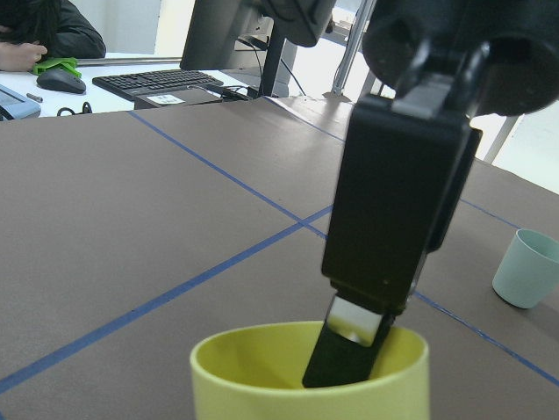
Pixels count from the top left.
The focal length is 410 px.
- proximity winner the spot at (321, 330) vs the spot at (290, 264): the spot at (321, 330)
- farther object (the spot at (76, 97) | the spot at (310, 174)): the spot at (76, 97)
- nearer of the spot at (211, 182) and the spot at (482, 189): the spot at (211, 182)
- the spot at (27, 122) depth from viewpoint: 588 mm
